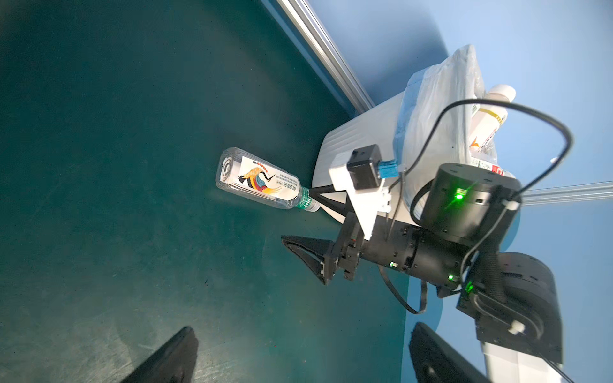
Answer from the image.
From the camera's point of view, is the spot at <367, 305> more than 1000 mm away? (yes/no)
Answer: no
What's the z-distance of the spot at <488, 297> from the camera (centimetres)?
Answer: 19.3 cm
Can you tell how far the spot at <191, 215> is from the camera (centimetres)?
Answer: 31.4 cm
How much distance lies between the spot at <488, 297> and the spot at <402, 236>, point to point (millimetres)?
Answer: 85 mm
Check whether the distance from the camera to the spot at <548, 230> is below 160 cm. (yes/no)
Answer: yes
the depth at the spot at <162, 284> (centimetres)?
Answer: 28.5 cm
